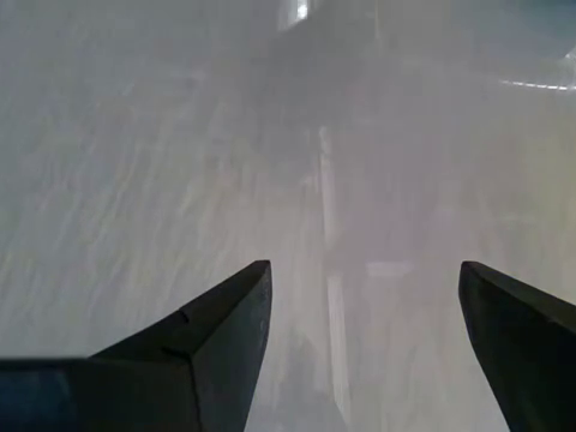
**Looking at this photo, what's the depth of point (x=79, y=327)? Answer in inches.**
About 7.1 inches.

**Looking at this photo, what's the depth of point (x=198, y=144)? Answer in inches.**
About 8.9 inches.

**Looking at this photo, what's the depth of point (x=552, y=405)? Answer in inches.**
About 2.5 inches.

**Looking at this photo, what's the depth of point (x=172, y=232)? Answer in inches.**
About 8.1 inches.

